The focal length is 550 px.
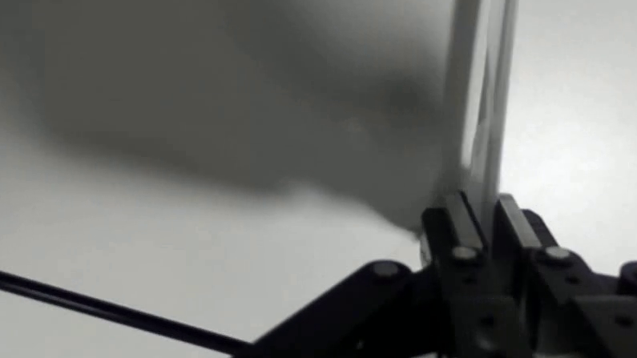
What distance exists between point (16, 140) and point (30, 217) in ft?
0.077

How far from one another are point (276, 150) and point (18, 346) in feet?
0.340

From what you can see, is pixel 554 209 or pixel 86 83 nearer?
pixel 86 83

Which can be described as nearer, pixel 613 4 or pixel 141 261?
pixel 613 4

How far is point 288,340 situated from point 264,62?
8.1 cm

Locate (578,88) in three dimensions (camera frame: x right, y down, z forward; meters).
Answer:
(0.079, -0.027, 0.158)

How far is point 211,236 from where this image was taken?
17.2cm

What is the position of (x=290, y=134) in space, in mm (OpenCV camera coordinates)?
(-8, -13, 160)

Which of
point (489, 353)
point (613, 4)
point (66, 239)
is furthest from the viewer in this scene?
point (66, 239)

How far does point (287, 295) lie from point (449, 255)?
0.240 feet

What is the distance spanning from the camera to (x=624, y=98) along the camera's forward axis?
0.160 m

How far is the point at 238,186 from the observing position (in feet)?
0.544

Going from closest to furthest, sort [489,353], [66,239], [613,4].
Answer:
[489,353]
[613,4]
[66,239]

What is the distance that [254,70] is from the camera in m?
0.152

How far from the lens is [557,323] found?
105 millimetres

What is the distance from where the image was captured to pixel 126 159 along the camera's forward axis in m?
0.161

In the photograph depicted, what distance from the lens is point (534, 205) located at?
0.174m

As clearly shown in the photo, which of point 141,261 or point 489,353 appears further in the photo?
point 141,261

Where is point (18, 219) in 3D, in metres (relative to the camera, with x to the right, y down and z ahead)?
(-0.085, 0.011, 0.166)

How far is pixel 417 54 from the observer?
152 millimetres

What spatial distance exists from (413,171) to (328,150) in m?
0.027

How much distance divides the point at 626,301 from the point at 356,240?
0.090 metres

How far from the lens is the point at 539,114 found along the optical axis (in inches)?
6.34
